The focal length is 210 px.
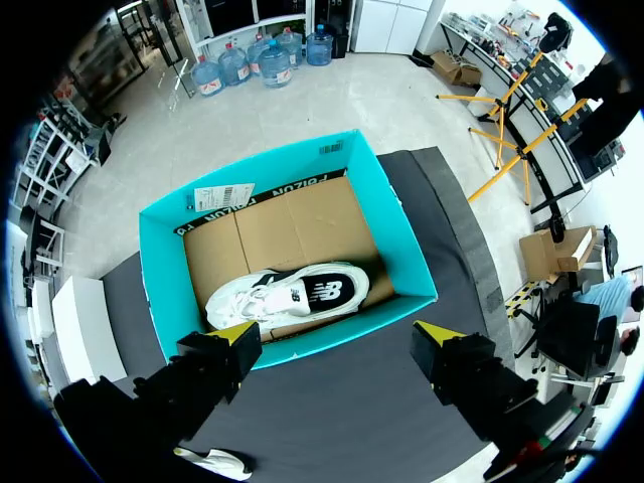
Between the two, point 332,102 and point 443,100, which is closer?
point 332,102

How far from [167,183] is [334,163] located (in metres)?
1.614

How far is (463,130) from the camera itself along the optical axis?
60.53 inches

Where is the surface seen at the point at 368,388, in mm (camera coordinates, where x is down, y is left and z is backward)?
(288, -64, -359)

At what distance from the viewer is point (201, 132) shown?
1330 mm

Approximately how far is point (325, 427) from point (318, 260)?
0.368 meters

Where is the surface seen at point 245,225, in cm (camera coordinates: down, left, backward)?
(-4.5, 18.9, -40.4)

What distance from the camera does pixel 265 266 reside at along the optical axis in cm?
39.4

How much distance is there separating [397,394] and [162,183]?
76.50 inches

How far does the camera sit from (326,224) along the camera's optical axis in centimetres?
41.9

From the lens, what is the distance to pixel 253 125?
1368mm

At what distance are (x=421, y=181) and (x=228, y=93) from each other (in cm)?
208.8

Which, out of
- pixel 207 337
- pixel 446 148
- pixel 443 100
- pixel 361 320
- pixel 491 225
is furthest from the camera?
pixel 443 100

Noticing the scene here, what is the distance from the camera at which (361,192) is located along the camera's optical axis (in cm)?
39.5

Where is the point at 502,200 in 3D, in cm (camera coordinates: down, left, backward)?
(-41.0, -144.1, -139.7)

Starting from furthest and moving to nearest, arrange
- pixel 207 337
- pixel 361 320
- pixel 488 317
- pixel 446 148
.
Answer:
pixel 446 148 → pixel 488 317 → pixel 361 320 → pixel 207 337

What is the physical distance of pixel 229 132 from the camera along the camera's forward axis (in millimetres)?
1342

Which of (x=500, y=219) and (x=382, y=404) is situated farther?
(x=500, y=219)

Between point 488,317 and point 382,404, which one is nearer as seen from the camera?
point 382,404

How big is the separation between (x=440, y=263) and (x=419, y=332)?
14.89 inches

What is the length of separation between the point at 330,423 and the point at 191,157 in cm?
183.7

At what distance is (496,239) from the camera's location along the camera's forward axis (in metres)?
1.316

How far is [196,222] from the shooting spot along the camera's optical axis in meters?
0.372
